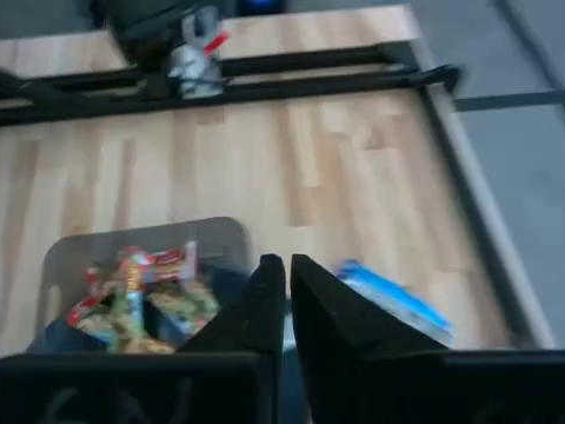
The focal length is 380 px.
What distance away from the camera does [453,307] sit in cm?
42.6

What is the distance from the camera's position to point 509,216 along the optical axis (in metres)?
1.428

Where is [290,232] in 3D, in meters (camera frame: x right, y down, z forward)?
(0.008, 0.024, 0.461)

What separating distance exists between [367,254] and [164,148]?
0.298 meters

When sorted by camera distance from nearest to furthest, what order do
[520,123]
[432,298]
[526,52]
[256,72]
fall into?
[432,298]
[256,72]
[520,123]
[526,52]

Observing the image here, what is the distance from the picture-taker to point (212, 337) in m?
0.062

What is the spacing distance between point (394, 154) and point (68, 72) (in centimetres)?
49.8

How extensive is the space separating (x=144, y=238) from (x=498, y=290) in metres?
0.381

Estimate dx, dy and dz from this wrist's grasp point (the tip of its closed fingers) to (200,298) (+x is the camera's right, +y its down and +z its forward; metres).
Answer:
(-0.087, 0.070, 0.276)

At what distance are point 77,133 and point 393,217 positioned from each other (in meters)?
0.440

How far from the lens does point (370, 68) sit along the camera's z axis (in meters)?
0.578

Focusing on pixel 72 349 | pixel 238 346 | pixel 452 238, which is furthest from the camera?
pixel 452 238

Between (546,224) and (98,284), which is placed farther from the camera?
(546,224)

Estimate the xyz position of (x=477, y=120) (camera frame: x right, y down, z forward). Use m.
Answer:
(0.805, -0.378, 1.636)

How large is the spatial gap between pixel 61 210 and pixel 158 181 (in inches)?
4.90

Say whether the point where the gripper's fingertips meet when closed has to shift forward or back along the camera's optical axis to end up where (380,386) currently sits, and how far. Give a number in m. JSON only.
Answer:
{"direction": "back", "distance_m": 0.057}

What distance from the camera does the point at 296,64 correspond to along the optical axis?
56.9 cm

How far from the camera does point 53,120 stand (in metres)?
0.527

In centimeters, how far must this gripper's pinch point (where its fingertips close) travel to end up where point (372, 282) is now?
32.2

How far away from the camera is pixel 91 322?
37.4cm

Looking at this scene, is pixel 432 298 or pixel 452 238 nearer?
pixel 432 298

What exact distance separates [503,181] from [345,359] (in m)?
1.656

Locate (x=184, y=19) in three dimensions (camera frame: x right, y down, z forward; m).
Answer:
(-0.120, -0.235, 0.459)

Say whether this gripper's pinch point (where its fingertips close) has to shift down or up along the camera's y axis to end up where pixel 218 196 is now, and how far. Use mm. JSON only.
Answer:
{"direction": "up", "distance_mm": 38}

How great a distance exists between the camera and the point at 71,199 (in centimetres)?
47.2

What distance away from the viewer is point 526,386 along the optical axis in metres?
0.037
